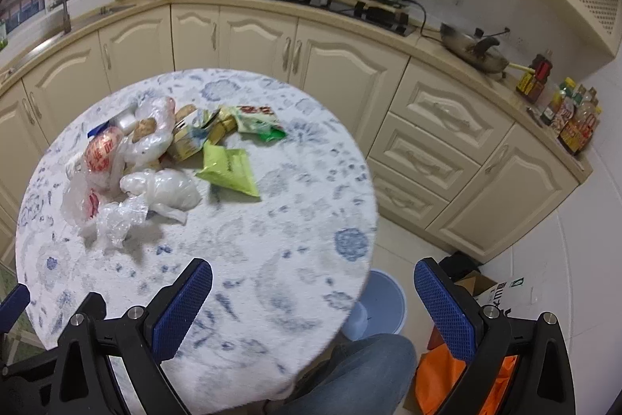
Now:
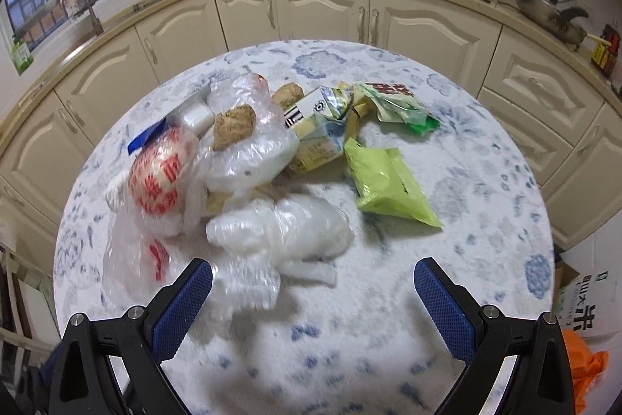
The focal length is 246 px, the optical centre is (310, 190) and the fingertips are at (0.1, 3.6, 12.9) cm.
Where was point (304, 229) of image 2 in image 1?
[166, 185]
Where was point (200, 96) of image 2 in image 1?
[130, 109]
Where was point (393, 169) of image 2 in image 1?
[227, 158]
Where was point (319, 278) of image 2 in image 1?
[175, 217]
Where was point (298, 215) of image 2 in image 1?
[165, 177]
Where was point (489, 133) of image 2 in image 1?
[333, 142]
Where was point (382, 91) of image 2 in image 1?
[245, 111]
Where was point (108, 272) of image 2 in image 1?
[61, 215]
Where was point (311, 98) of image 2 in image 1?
[192, 115]
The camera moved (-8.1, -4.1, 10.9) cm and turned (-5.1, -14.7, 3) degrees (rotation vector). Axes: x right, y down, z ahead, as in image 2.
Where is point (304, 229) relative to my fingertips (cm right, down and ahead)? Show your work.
In image 1: (166, 185)
Lens distortion: too large to triangulate
Depth by eye ≈ 13.4 cm
Right of the camera = (x - centre x) · depth / focal length = (304 - 310) · 13.4 / 246 = -0.3 cm
Down from the camera = (y - centre y) · depth / focal length = (229 - 190) · 13.4 / 246 = 2.1 cm
From the fingertips = (right, down, depth) - fingertips = (-0.3, 2.1, 13.4) - (0.1, 3.6, 12.9) = (-0.4, -1.5, 0.5) cm
Would closing now pinch that exact spot? maybe
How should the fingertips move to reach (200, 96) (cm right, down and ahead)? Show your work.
In image 1: (130, 109)
Lens distortion: too large to triangulate
Depth by eye ≈ 18.1 cm
Right of the camera ≈ -9.3 cm
Down from the camera ≈ -7.9 cm
From the fingertips = (right, down, depth) - fingertips = (-9.3, -7.9, 18.1) - (0.1, 3.6, 12.9) = (-9.4, -11.5, 5.2) cm
Would closing now pinch that exact spot? no
